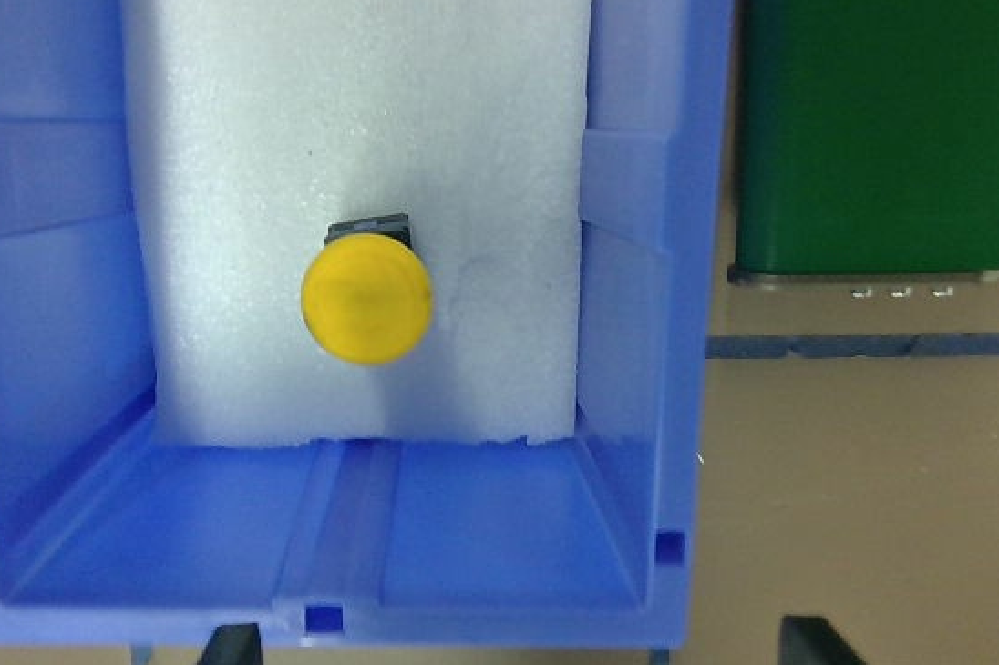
Q: Set the gripper width for the yellow button: how wide is it?
A: 3.8 cm
